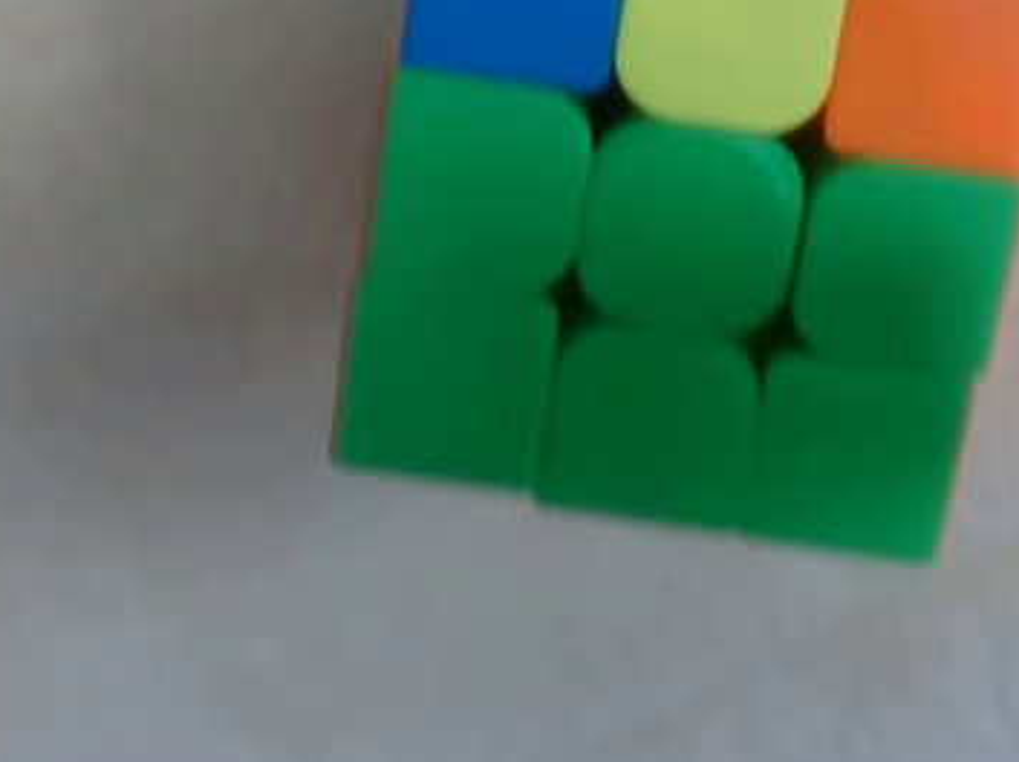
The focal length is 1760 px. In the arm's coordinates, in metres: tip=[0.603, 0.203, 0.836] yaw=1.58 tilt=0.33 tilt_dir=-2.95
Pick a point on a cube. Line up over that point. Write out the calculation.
Cube: at (694, 223)
Going straight down, the gripper lands at: (633, 478)
Error right in the picture ≈ 0.005 m
Error up in the picture ≈ 0.021 m
Picture right, in the arm's axes = (cos(yaw), sin(yaw)) = (cos(1.58), sin(1.58)) = (-0.009, 1.000)
Picture up, in the arm's axes = (-sin(yaw), cos(yaw)) = (-1.000, -0.009)
Move = error right × picture right + error up × picture up = 0.005 × (-0.009, 1.000) + 0.021 × (-1.000, -0.009) = (-0.021, 0.005) m
Goal = tip + move = (0.603, 0.203) + (-0.021, 0.005) = (0.582, 0.208) m
Length of the move = √((-0.021)² + 0.005²) = 0.022 m
Lined up already (within 0.02 m)? 0.022 ≥ 0.02, so no
